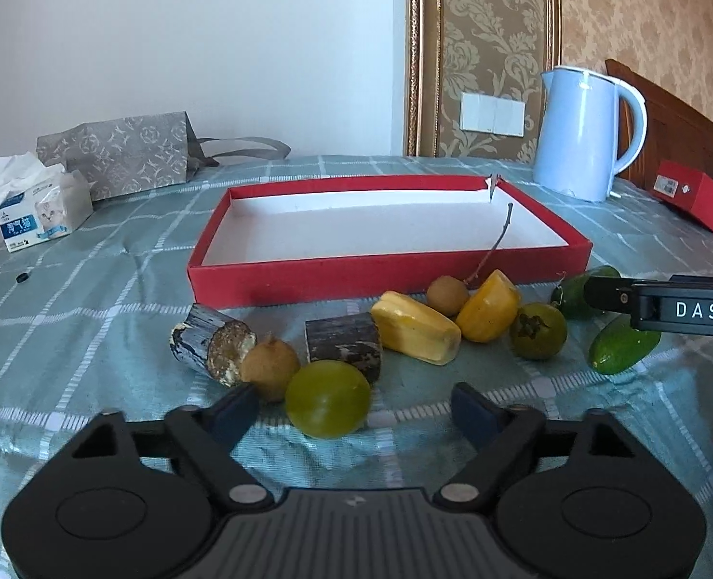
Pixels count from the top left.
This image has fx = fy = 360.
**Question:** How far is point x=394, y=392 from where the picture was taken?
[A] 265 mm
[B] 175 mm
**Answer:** B

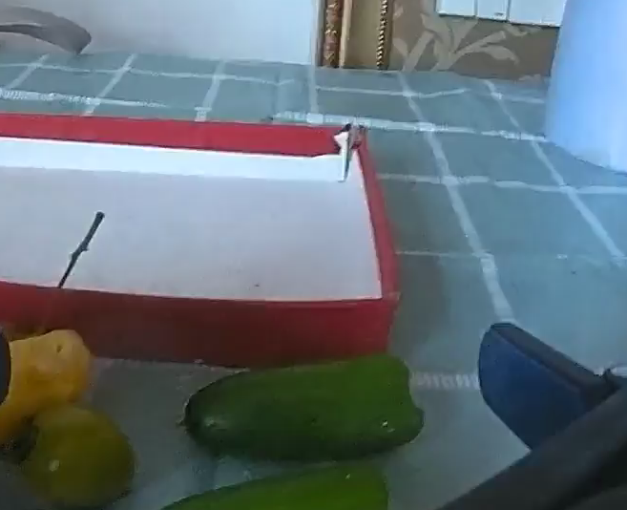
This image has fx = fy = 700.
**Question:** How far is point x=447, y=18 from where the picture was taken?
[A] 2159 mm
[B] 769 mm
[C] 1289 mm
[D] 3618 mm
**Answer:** B

